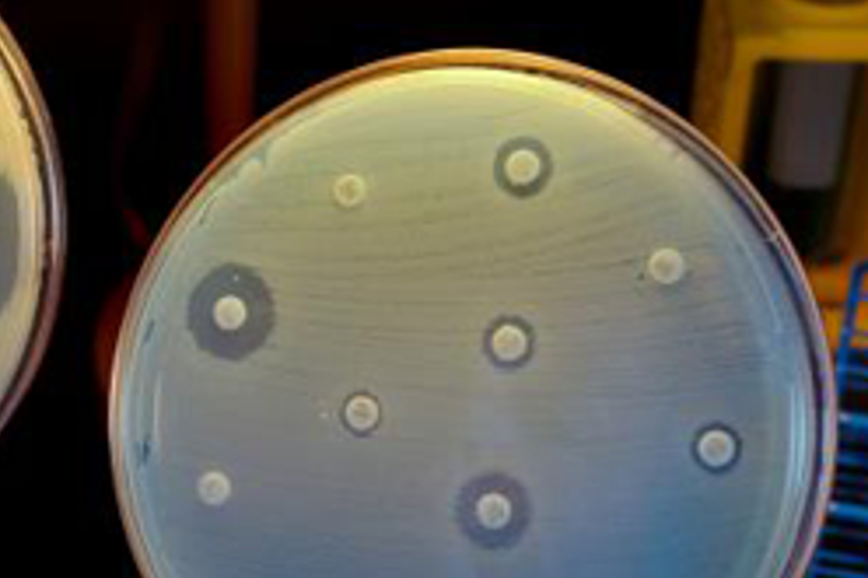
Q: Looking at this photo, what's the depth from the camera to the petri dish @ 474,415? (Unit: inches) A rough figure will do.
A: 23
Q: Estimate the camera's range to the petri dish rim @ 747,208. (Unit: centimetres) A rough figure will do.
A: 57
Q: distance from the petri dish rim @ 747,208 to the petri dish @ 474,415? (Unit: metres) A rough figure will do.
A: 0.07
